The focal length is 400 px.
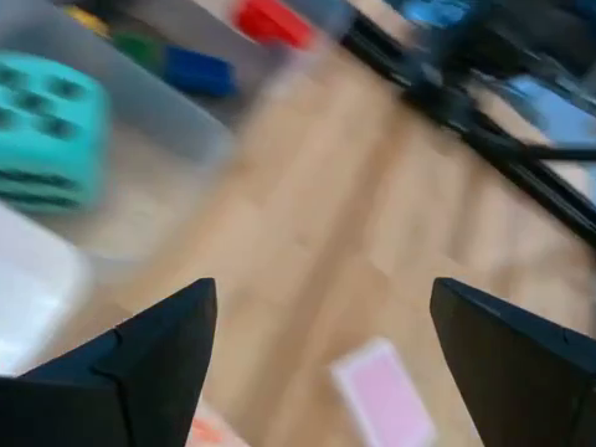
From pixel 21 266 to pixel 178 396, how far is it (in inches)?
7.29

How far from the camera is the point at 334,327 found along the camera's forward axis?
372 mm

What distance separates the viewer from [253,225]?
383mm

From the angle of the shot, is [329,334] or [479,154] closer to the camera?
[329,334]

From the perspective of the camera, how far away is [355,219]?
1.455ft

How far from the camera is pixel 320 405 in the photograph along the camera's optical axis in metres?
0.334

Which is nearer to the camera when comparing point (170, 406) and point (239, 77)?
point (170, 406)

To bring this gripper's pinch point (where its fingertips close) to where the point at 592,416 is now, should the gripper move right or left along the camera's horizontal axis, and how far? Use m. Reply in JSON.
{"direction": "right", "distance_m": 0.034}

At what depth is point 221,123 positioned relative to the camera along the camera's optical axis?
41.4cm

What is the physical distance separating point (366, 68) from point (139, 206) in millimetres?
398

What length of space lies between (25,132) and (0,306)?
3.99 inches

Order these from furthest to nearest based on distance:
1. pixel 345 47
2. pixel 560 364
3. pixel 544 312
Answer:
pixel 345 47
pixel 544 312
pixel 560 364

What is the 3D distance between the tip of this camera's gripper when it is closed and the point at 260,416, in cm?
24.1

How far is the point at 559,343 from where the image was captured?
6.9cm

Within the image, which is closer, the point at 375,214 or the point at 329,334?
the point at 329,334

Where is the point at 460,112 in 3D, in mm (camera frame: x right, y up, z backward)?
(237, 162, -589)

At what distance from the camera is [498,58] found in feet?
1.703

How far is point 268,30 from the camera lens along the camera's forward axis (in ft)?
1.560

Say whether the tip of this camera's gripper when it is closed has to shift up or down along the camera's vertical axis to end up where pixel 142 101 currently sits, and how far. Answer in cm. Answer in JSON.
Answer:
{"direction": "up", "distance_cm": 11.8}

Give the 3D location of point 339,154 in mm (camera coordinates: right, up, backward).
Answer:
(49, 81, -478)

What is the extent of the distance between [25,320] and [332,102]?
1.361ft

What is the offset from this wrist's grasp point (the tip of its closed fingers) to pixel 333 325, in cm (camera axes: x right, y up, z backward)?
(2.4, -7.5, -26.3)

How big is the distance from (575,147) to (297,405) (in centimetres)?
52.0

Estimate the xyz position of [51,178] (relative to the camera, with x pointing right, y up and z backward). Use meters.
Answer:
(-0.163, 0.030, -0.263)

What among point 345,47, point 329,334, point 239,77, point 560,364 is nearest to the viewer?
point 560,364

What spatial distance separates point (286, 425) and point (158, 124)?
26.4 cm

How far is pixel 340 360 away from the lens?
14.17 inches
